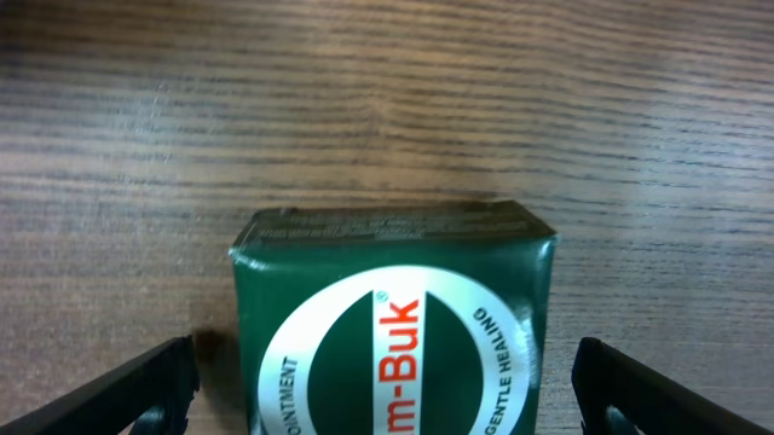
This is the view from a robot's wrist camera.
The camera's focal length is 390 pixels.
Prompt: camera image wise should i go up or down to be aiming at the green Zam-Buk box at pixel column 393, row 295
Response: up

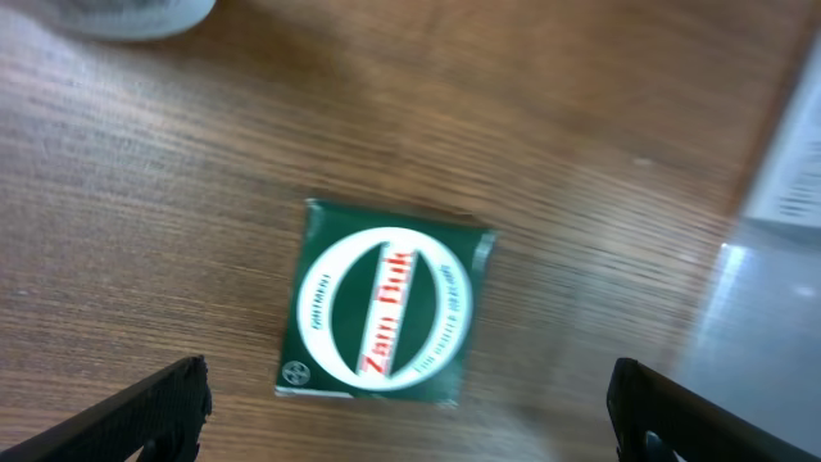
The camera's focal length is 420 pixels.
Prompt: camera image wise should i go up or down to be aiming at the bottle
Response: up

